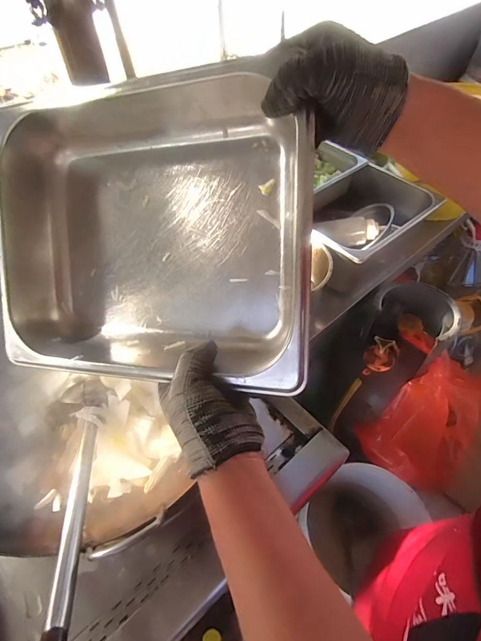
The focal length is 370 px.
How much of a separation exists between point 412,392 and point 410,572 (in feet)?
1.436

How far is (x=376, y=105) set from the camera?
0.853 ft

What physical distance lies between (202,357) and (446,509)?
1342mm

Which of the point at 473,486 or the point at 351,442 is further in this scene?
the point at 473,486

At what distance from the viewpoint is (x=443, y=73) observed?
1.662 metres

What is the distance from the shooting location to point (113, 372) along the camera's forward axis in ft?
1.159

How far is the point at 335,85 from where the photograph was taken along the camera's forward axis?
0.825ft

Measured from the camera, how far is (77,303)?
0.427 m

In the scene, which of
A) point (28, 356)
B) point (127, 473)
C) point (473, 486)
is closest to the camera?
point (28, 356)

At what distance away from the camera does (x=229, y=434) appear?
0.290m

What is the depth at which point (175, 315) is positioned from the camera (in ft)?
1.297

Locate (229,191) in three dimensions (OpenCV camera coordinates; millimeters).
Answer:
(-12, -126, 361)

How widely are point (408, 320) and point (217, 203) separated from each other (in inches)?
26.88

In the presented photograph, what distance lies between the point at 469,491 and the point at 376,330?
2.605 feet

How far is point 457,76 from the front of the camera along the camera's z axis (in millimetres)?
1704

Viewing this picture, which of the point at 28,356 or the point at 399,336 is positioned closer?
the point at 28,356

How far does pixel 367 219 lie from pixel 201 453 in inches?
32.81

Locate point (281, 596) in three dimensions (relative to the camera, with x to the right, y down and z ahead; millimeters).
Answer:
(28, 188, 255)

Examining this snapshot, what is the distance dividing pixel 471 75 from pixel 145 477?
2183 millimetres

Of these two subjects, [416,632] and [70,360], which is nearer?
[70,360]

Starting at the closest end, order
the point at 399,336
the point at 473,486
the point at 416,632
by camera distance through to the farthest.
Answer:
1. the point at 416,632
2. the point at 399,336
3. the point at 473,486

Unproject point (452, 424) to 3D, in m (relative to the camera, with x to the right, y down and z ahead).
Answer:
(0.586, 0.287, 1.038)

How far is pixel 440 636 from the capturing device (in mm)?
387
